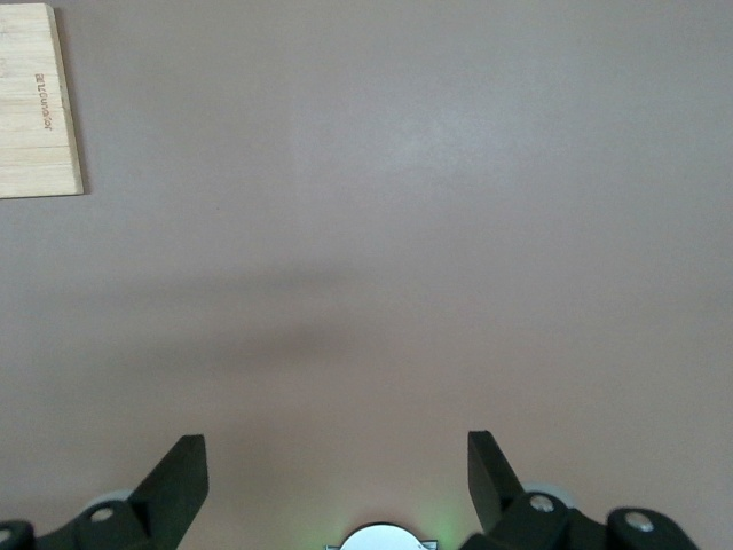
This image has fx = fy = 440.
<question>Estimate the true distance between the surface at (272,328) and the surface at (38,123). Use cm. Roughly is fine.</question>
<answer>My estimate is 41 centimetres.</answer>
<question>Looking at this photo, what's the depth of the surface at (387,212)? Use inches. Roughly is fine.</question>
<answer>The camera is 25 inches from the surface at (387,212).</answer>
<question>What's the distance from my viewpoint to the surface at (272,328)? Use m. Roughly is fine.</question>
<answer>It's roughly 0.65 metres from the lens.</answer>
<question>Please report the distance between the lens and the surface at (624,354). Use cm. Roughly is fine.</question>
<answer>Maybe 66 centimetres.</answer>
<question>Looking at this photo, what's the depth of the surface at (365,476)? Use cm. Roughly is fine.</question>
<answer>70 centimetres from the camera.</answer>
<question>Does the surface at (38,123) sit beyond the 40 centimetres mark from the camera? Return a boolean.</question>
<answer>True</answer>
